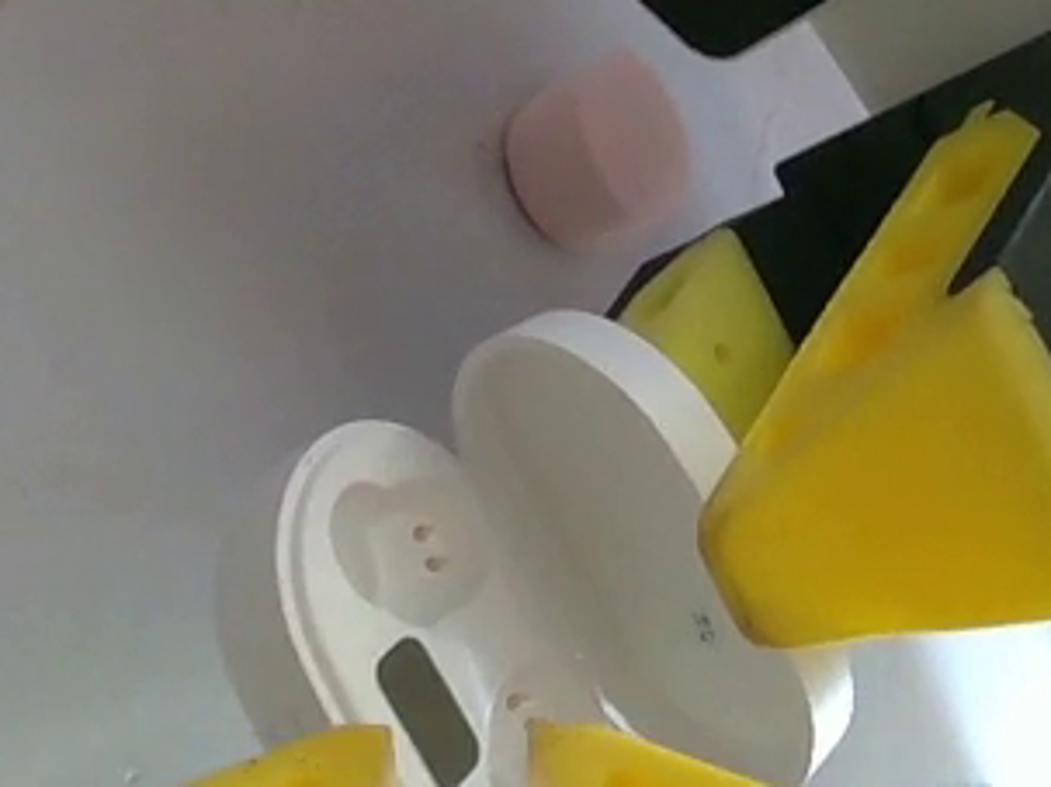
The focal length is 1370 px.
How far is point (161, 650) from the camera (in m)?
0.20
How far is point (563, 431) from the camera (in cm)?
15.2
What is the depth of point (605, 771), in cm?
8.2
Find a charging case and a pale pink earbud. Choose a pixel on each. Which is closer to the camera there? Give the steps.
Charging case: pixel (404, 650), depth ≈ 14.3 cm
Pale pink earbud: pixel (584, 143), depth ≈ 30.9 cm
Depths: 14.3 < 30.9
Closer to the camera: charging case
